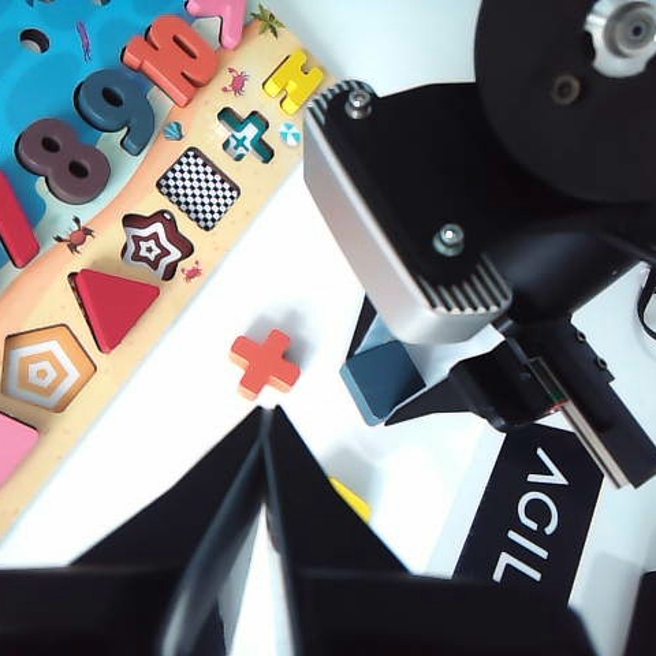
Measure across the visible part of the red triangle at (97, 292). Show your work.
True span ≈ 3.6 cm
Edges: (76, 275), (134, 323)
Span in pixels = √((134 − 76)² + (323 − 275)²) = 75 px
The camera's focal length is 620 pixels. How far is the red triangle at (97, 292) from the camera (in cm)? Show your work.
Depth = focal length × true span / span in pixels = 620 × 3.6 / 75 = 29.8 cm
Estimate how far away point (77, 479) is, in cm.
29.3
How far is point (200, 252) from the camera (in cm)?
34.9
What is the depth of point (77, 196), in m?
0.318
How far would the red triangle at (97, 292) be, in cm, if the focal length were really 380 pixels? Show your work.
Depth = focal length × true span / span in pixels = 380 × 3.6 / 75 = 18.2 cm
